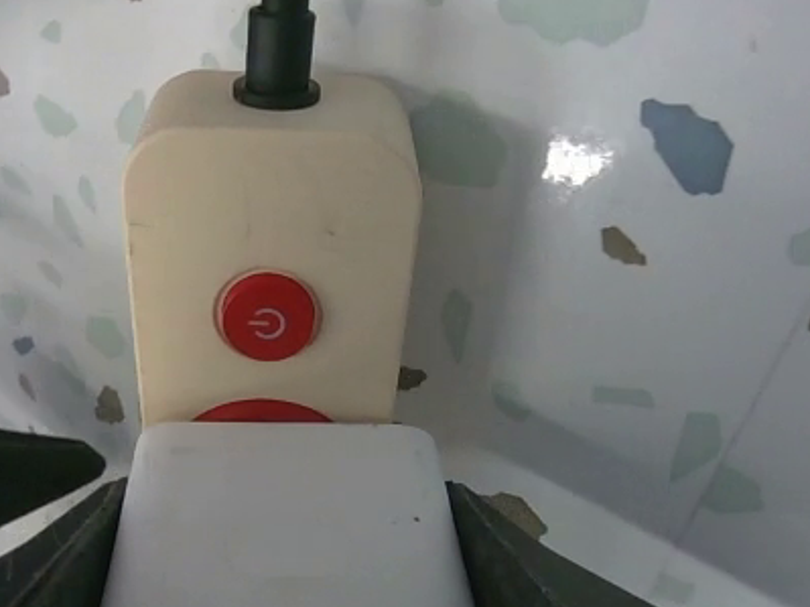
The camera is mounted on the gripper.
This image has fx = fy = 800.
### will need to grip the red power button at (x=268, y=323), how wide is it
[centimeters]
approximately 1.6 cm

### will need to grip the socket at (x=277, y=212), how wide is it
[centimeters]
approximately 4.4 cm

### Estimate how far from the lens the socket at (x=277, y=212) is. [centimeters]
approximately 11.9 cm

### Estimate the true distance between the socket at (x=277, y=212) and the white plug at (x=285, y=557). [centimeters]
approximately 5.1 cm

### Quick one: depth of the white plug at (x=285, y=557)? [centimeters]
approximately 11.8 cm

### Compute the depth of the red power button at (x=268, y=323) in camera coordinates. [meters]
approximately 0.128 m

